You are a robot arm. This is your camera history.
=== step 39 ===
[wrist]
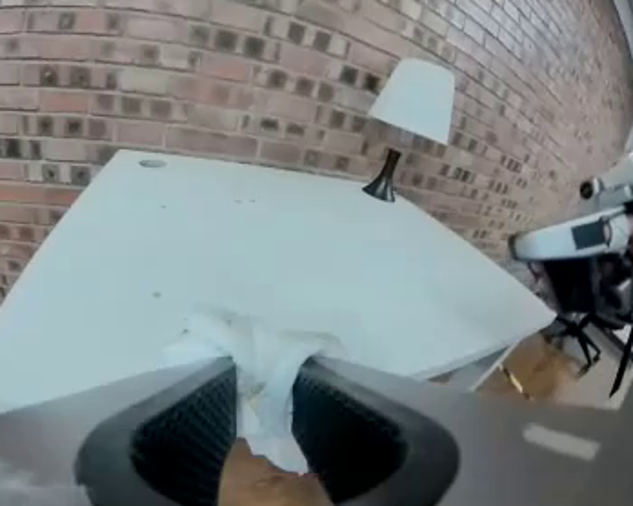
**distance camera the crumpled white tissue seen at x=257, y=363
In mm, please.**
111

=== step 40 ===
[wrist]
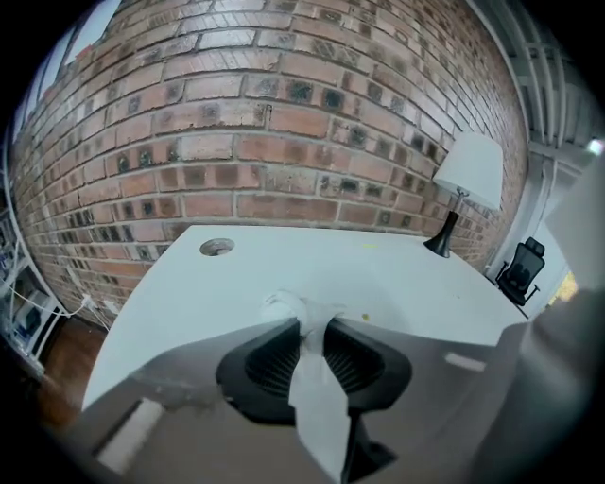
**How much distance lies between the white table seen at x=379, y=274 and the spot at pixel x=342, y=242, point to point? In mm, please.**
109

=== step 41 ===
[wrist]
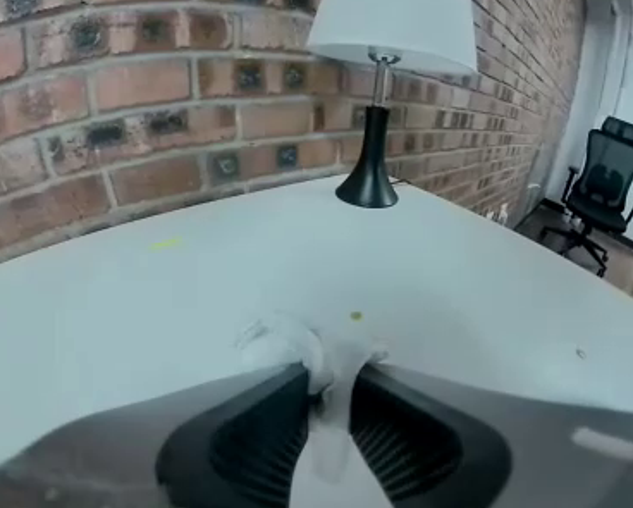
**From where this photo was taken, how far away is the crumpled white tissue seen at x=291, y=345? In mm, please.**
113

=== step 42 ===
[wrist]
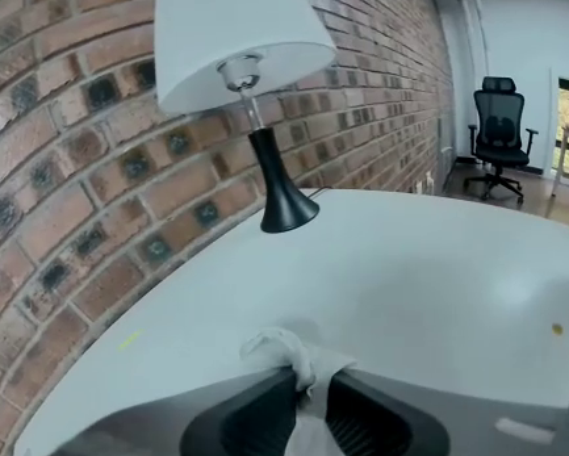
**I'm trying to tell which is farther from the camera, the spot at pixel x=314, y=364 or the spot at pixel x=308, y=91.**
spot at pixel x=308, y=91

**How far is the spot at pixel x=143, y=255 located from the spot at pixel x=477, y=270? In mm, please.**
408

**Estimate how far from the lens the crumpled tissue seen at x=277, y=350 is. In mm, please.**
103

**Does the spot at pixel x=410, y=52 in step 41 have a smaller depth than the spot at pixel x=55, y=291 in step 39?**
no

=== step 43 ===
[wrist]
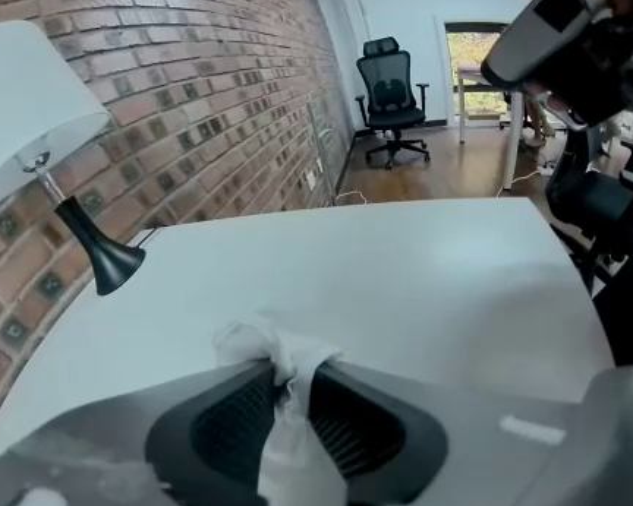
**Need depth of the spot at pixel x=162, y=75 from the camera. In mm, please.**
375

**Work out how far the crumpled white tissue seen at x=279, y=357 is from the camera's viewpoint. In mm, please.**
104

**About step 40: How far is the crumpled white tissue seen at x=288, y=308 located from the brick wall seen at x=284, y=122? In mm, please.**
310

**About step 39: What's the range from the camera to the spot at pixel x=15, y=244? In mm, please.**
497

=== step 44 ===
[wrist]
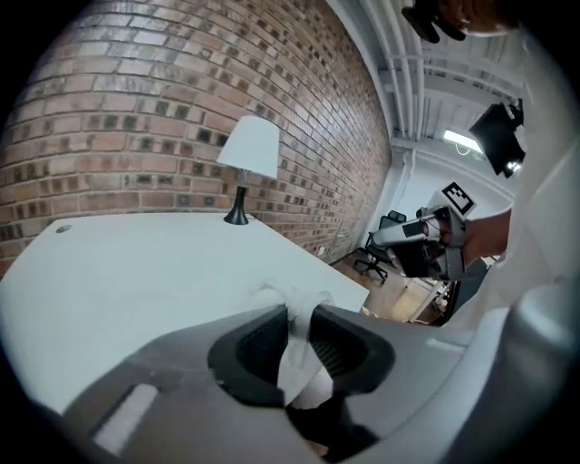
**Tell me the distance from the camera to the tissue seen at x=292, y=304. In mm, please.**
106

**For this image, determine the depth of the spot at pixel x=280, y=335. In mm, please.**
93

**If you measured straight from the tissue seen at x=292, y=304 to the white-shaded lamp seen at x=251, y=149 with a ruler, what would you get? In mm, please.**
420

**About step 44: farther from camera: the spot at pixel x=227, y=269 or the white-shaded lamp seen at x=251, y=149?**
white-shaded lamp seen at x=251, y=149

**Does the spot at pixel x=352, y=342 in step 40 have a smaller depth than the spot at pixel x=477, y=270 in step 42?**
yes

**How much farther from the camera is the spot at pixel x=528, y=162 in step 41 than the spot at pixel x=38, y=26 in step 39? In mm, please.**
1040

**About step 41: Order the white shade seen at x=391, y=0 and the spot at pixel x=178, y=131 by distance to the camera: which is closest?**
white shade seen at x=391, y=0

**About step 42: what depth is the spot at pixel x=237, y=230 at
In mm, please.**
349

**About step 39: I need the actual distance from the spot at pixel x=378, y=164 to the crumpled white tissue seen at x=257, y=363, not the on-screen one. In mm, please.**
838

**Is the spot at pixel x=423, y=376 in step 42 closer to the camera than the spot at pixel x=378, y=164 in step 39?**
yes

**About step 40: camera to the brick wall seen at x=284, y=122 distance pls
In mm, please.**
220

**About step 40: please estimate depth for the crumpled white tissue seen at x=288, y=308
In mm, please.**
111

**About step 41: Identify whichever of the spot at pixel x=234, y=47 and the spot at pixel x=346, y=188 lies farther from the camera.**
spot at pixel x=346, y=188

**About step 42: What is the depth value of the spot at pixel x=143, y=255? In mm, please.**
275

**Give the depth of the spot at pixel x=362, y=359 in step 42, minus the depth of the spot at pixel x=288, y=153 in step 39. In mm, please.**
-610

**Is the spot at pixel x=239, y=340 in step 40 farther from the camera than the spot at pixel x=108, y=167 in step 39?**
no

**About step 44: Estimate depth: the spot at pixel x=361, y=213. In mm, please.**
2112

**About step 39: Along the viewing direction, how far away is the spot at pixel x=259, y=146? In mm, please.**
665

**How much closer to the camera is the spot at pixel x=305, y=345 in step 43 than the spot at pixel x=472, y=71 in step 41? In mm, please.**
117

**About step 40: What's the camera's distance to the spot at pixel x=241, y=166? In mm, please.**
247

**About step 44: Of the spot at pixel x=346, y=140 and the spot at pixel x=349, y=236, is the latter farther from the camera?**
yes

